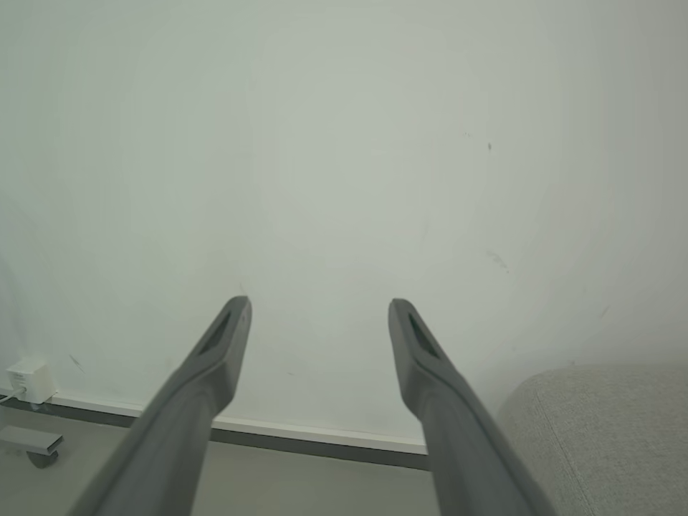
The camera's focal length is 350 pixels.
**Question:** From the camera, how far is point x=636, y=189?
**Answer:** I'd estimate 0.484 meters.

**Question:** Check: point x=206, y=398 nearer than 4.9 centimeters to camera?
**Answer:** nope

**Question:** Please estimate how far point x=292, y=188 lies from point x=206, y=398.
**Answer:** Just about 0.517 meters.

